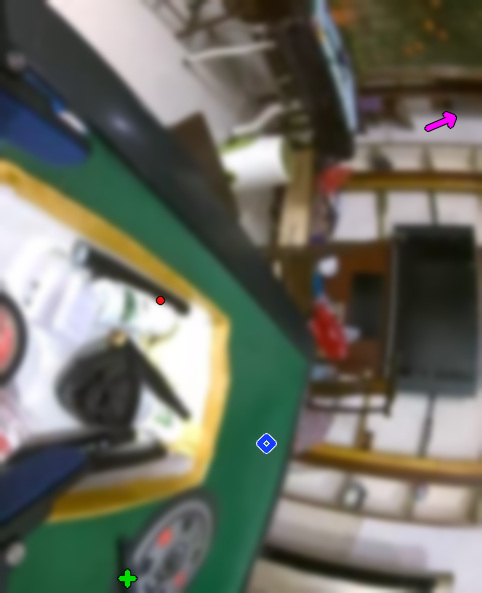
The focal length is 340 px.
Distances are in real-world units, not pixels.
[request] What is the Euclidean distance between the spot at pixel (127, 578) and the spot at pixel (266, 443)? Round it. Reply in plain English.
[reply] About 0.38 m.
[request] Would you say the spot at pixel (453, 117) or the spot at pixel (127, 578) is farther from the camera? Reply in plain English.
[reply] The spot at pixel (453, 117) is further.
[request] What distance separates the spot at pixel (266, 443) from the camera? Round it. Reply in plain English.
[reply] That's 0.60 m.
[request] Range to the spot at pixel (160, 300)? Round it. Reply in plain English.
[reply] Maybe 0.29 m.
